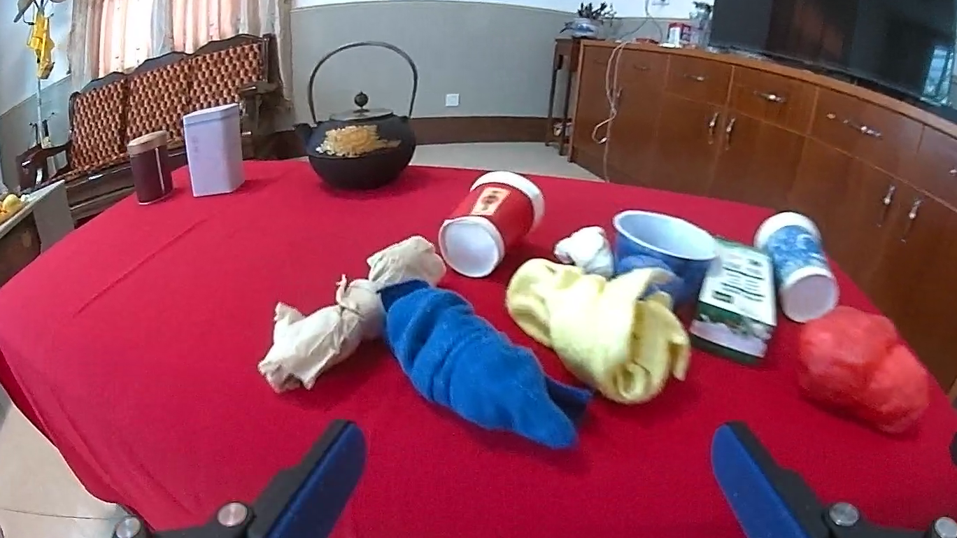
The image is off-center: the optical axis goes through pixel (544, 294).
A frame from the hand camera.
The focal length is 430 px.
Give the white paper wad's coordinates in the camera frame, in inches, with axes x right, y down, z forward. (1.6, -1.6, 13.0)
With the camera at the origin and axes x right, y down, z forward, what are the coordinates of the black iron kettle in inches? (-8.2, -7.5, 18.0)
